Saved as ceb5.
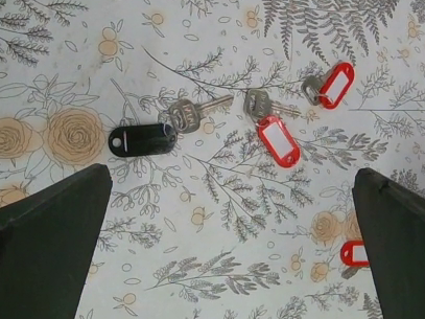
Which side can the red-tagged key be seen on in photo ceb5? right
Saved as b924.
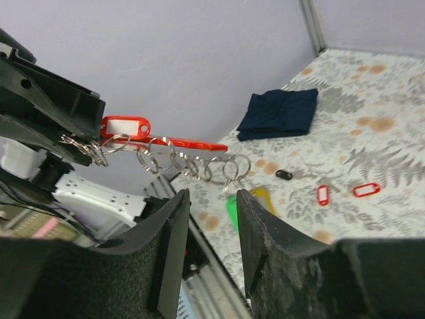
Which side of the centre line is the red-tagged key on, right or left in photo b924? right
